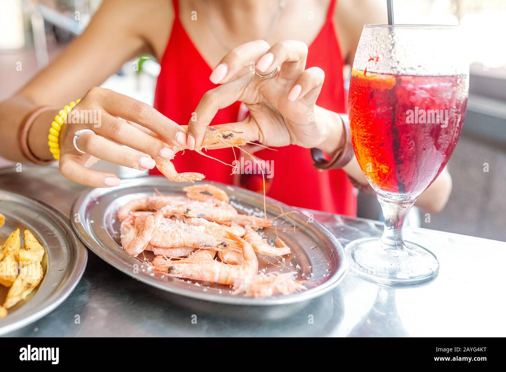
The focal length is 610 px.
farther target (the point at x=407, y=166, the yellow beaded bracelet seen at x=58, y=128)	The yellow beaded bracelet seen at x=58, y=128.
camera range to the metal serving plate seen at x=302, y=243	19.5in.
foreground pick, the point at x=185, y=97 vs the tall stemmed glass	The tall stemmed glass.
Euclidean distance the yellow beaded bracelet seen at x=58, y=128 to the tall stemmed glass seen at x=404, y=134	12.8in.
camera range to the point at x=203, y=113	18.4in.
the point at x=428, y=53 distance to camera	16.7in.
